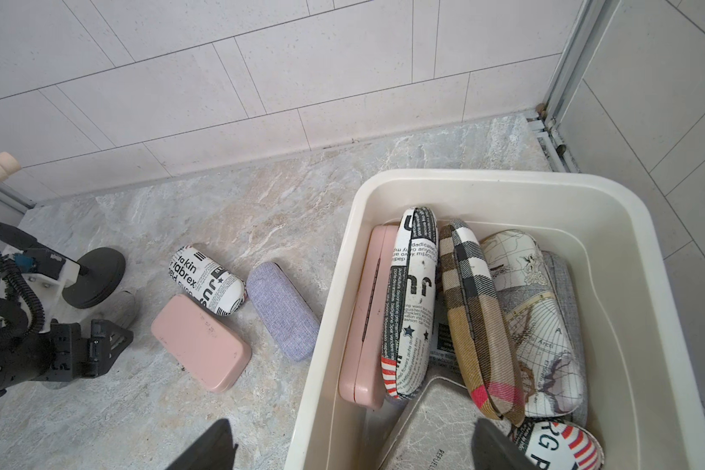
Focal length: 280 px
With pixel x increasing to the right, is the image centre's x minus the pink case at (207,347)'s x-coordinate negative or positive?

positive

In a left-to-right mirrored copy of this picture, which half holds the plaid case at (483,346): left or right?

left

